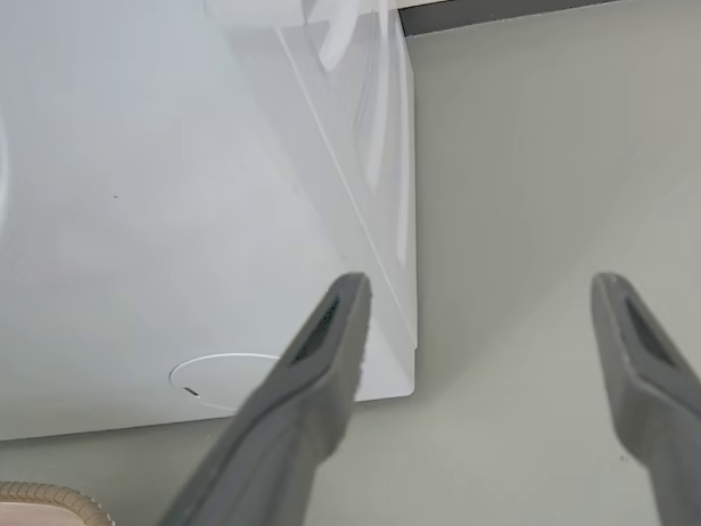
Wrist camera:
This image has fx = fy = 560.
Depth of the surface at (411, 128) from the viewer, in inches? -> 27.0in
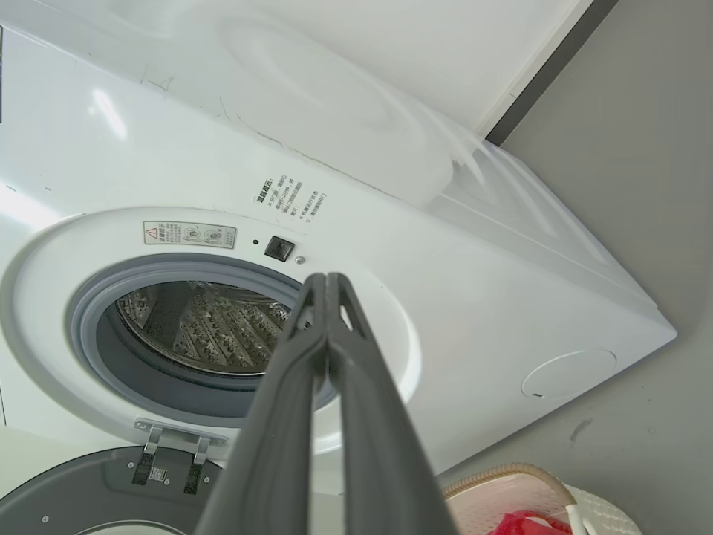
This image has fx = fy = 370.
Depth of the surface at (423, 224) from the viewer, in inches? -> 12.0in
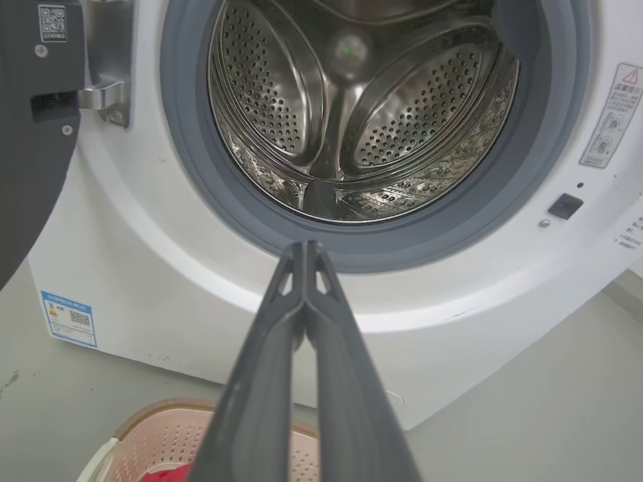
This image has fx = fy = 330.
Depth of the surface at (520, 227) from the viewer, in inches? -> 13.0in
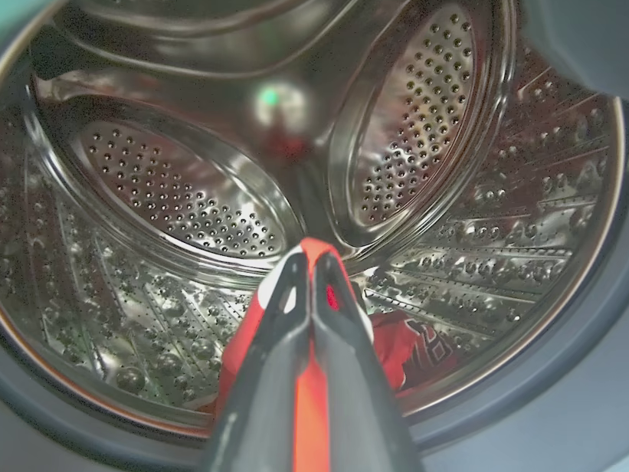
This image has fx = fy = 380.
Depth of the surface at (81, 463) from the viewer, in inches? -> 7.1in
